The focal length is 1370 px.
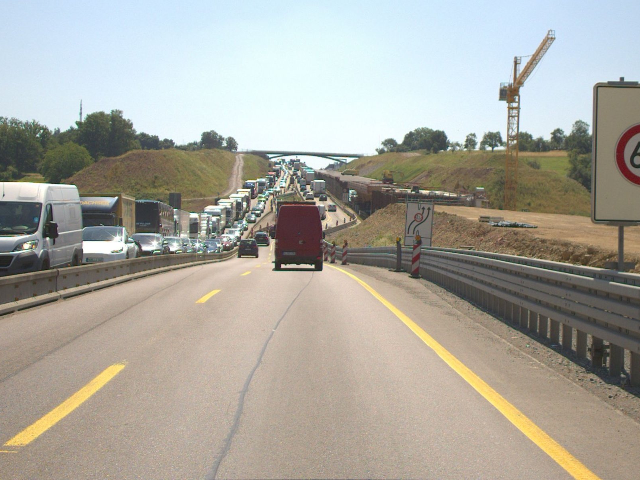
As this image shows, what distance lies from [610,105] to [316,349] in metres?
4.56

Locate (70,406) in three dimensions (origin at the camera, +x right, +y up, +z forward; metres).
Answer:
(-2.07, -1.37, 11.35)

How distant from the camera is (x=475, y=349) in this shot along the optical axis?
57.3ft

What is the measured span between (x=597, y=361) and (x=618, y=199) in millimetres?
2141

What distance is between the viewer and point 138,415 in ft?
35.9

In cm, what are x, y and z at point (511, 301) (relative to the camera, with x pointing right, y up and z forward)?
(359, -113, 2570)

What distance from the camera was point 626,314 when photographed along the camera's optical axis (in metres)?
14.2

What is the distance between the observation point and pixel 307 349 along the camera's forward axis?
663 inches

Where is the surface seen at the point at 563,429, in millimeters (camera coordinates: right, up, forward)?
(1885, -1459, 10648)

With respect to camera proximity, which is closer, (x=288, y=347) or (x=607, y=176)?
(x=607, y=176)

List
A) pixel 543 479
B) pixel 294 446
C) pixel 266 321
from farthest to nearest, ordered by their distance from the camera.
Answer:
pixel 266 321 → pixel 294 446 → pixel 543 479

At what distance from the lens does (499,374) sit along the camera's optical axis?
1464cm

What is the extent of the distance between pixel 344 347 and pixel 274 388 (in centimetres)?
443

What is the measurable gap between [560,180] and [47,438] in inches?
316

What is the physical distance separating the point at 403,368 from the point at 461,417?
12.4 ft

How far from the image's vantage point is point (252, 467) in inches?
340

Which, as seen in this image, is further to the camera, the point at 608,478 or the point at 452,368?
the point at 452,368

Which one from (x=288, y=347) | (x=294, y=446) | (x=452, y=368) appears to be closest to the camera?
(x=294, y=446)

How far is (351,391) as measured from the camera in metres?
12.7

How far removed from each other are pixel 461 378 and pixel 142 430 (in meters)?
4.72

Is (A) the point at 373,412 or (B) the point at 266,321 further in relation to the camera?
(B) the point at 266,321

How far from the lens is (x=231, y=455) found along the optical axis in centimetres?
923

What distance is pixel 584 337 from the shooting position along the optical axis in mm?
17846
